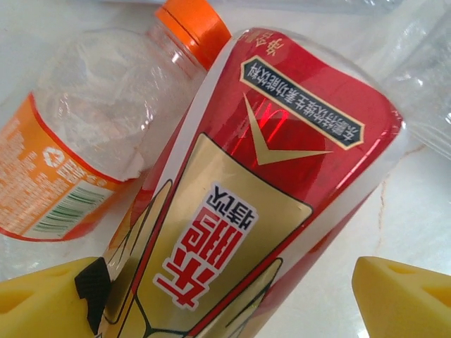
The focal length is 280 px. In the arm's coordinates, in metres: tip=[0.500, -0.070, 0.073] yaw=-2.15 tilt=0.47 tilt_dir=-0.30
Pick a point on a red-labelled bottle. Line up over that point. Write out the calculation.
Red-labelled bottle: at (239, 211)
Going straight down, the gripper lands at: (230, 271)
Gap right in the image ≈ 0.005 m
Gap up in the image ≈ 0.023 m
Image right, in the arm's axes = (cos(yaw), sin(yaw)) = (cos(-2.15), sin(-2.15)) = (-0.547, -0.837)
Image up, in the arm's axes = (-sin(yaw), cos(yaw)) = (0.837, -0.547)
Move = gap right · image right + gap up · image up = 0.005 · (-0.547, -0.837) + 0.023 · (0.837, -0.547) = (0.017, -0.017) m
Target = tip + move = (0.500, -0.070) + (0.017, -0.017) = (0.517, -0.087) m
Length of the move = √(0.017² + (-0.017)²) = 0.024 m
Lined up before the move (within 0.02 m)? 0.024 ≥ 0.02, so no
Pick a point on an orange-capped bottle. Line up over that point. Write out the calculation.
Orange-capped bottle: at (91, 141)
Going straight down, the gripper lands at: (230, 271)
Gap right in the image ≈ -0.046 m
Gap up in the image ≈ 0.044 m
Image right, in the arm's axes = (cos(yaw), sin(yaw)) = (cos(-2.15), sin(-2.15)) = (-0.547, -0.837)
Image up, in the arm's axes = (-sin(yaw), cos(yaw)) = (0.837, -0.547)
Move = gap right · image right + gap up · image up = -0.046 · (-0.547, -0.837) + 0.044 · (0.837, -0.547) = (0.062, 0.014) m
Target = tip + move = (0.500, -0.070) + (0.062, 0.014) = (0.562, -0.056) m
Length of the move = √(0.062² + 0.014²) = 0.064 m
Lined up before the move (within 0.02 m)? 0.064 ≥ 0.02, so no
